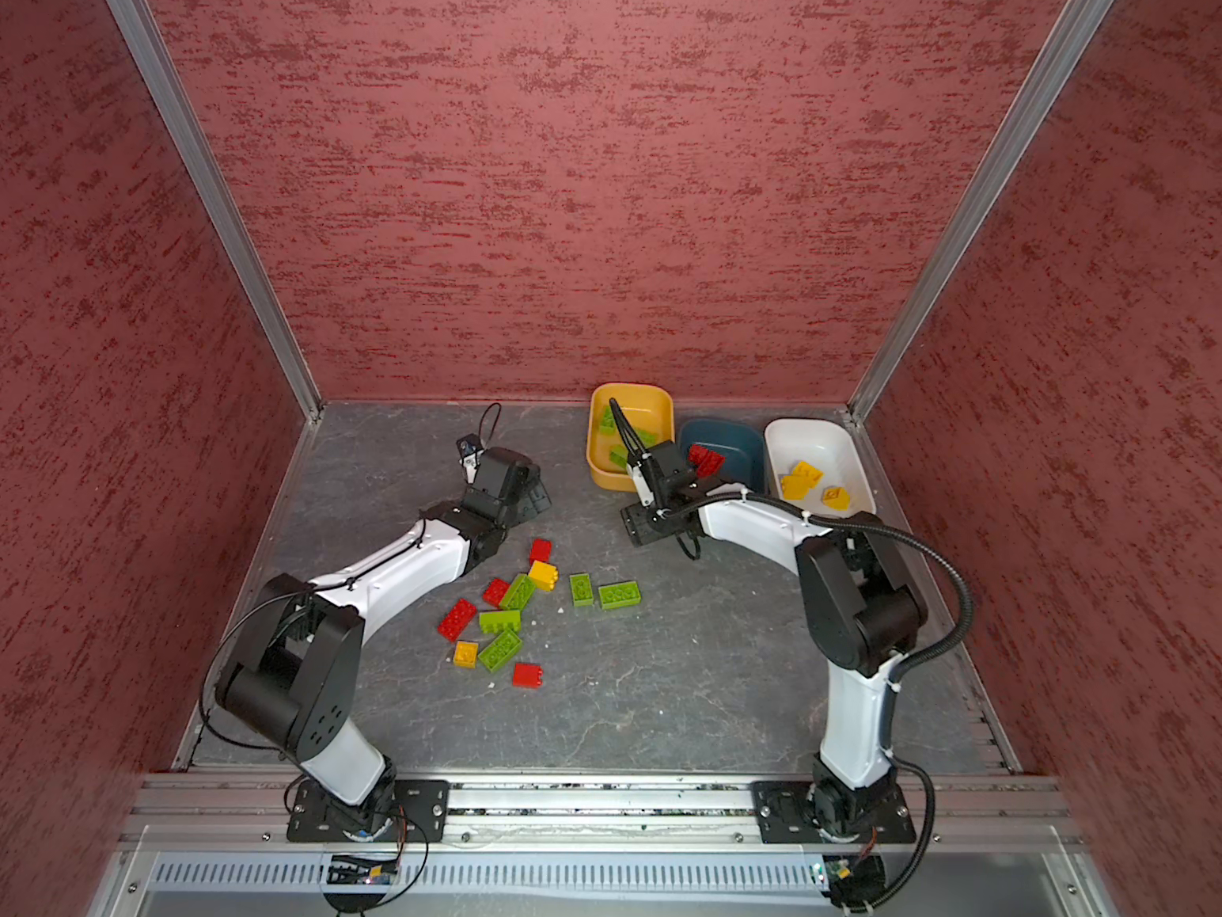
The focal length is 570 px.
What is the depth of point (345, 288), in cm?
105.3
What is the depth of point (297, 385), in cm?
120.1
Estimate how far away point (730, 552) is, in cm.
101.6
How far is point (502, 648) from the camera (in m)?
0.88
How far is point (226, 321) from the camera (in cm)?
96.2
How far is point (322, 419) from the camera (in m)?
1.24
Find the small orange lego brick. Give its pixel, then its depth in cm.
(465, 655), 88.3 cm
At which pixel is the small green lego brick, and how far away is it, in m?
(582, 587), 0.947 m
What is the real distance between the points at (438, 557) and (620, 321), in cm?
67.1
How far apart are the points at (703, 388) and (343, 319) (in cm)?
75.0
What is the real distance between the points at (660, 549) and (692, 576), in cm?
7.3
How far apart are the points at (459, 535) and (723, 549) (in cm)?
56.4
